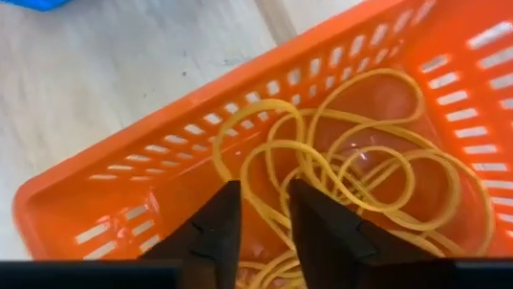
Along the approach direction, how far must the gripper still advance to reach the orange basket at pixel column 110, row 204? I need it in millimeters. roughly 5 millimeters
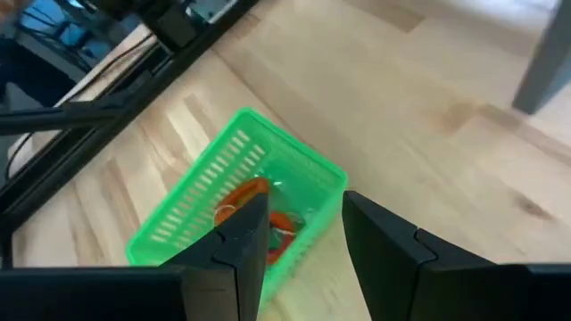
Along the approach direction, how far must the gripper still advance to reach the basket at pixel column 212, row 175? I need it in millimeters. roughly 132 millimeters
